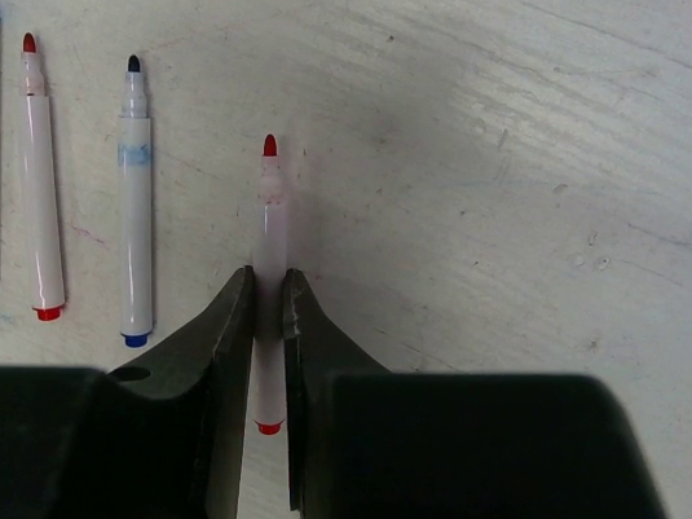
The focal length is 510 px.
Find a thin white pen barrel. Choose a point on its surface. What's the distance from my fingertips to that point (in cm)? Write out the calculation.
Where the fingertips would meet: at (269, 282), depth ≈ 14.9 cm
Thin white pen barrel: at (36, 128), depth ≈ 15.1 cm
Forward = object depth − fingertip depth = 15.1 − 14.9 = 0.2 cm
Right of the fingertips ≈ -7.0 cm
Down from the fingertips ≈ -4.6 cm
Total distance = √(forward² + right² + down²) = √(0.2² + (-7.0)² + (-4.6)²) = 8.4 cm
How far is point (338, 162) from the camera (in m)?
0.139
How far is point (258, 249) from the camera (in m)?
0.146
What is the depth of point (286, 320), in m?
0.107
